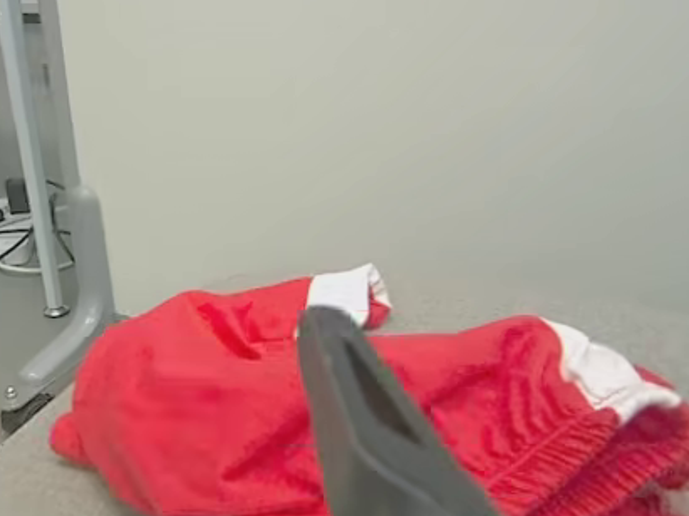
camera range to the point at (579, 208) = 74.0 cm
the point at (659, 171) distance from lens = 70.6 cm
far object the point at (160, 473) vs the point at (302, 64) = the point at (302, 64)
